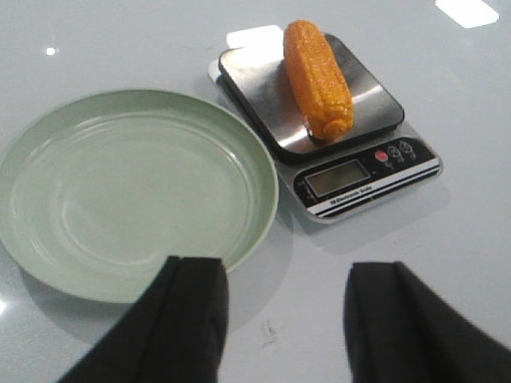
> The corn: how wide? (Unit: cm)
around 4.4 centimetres
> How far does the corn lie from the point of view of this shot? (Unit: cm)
around 39.5 centimetres
